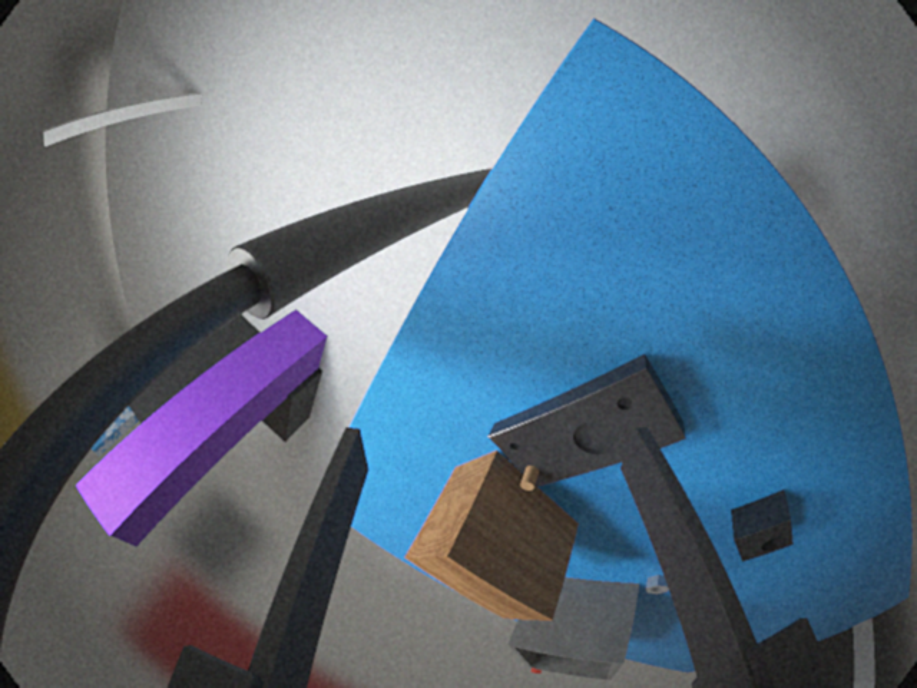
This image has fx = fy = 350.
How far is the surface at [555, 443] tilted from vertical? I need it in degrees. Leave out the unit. 90
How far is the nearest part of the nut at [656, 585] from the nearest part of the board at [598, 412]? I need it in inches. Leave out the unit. 10.8
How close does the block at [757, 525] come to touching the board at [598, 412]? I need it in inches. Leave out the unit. 5.9
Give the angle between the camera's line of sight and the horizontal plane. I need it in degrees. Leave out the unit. 50
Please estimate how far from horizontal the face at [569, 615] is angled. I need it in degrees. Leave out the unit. 90
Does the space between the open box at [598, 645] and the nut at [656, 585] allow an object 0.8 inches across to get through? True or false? False.
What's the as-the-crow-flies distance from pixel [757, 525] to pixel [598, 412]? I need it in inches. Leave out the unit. 8.8
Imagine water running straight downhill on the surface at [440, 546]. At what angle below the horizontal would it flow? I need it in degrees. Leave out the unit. 90
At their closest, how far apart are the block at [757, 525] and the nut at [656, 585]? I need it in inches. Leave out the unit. 5.5
